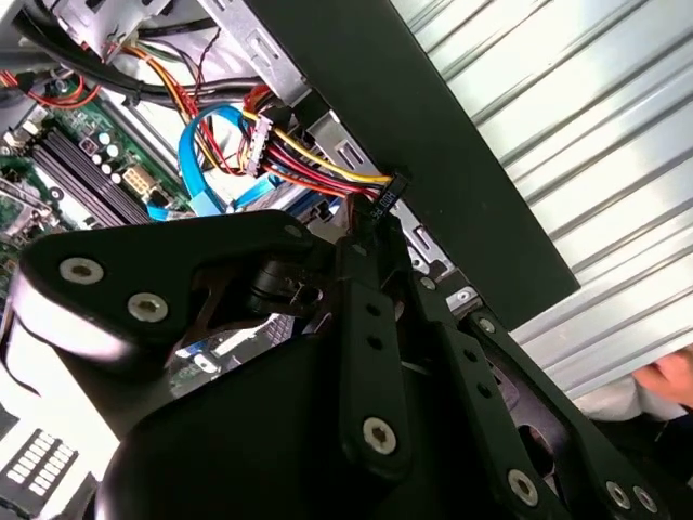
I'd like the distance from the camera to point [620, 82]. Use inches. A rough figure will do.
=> 12 in.
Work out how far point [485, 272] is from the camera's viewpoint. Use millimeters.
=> 179 mm.
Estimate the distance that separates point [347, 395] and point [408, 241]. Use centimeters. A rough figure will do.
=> 13 cm.
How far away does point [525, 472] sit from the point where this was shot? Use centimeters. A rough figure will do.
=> 7 cm.
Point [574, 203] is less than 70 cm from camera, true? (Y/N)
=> Y.
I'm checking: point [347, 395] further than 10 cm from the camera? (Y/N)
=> N.
